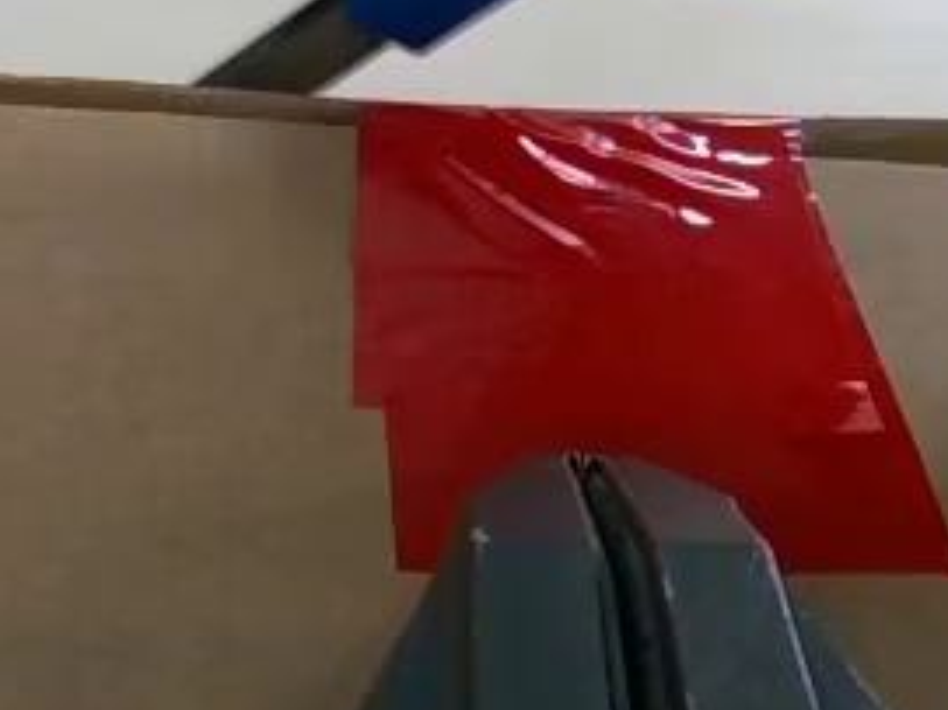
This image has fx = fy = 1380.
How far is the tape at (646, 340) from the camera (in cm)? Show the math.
True span ≈ 4.5 cm
Edge pixels: (355, 338), (873, 342)
Span in pixels = √((873 − 355)² + (342 − 338)²) = 518 px
Depth = focal length × true span / span in pixels = 1380 × 4.5 / 518 = 12.0 cm
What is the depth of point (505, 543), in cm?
8.0
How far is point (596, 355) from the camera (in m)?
0.117
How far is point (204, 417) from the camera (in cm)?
11.0
